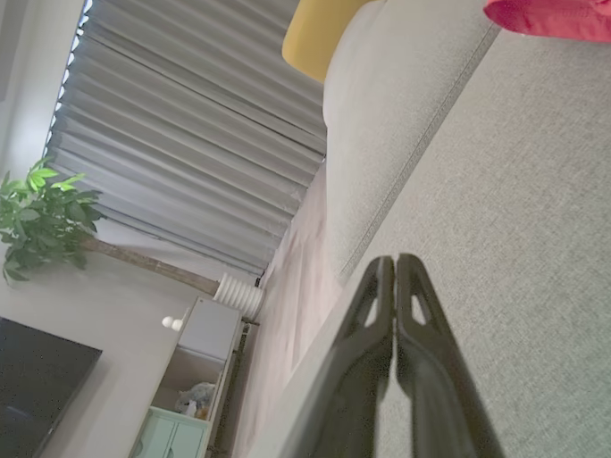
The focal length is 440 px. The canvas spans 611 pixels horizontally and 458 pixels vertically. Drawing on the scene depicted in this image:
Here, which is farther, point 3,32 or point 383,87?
point 3,32

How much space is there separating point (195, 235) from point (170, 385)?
157.7cm

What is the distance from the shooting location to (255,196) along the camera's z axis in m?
4.057

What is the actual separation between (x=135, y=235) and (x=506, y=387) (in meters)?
4.253

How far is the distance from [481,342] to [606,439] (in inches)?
2.97

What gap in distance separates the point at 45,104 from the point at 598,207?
4312 mm

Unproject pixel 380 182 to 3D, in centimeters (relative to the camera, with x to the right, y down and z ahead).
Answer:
(10.7, -6.8, 62.8)

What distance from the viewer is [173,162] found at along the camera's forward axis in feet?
13.049

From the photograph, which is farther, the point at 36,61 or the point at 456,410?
the point at 36,61

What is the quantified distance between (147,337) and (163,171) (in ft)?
4.764

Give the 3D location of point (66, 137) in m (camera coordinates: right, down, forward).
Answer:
(-1.899, -0.744, 3.949)

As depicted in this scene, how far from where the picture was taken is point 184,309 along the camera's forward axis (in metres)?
3.629

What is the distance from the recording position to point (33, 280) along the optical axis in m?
3.298

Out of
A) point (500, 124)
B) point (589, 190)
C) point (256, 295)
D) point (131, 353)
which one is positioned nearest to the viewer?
point (589, 190)

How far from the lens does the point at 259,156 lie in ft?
12.808

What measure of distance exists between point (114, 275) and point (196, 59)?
177.1 centimetres

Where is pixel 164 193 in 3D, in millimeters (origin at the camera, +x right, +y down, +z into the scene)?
(-1190, -309, 4105)

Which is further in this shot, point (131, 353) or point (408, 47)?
point (131, 353)

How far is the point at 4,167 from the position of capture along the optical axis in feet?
13.334

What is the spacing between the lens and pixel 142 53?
11.861 ft

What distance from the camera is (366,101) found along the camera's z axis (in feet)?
2.863

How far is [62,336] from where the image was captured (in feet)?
9.894

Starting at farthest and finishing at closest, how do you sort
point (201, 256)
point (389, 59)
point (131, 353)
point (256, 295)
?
point (201, 256)
point (256, 295)
point (131, 353)
point (389, 59)
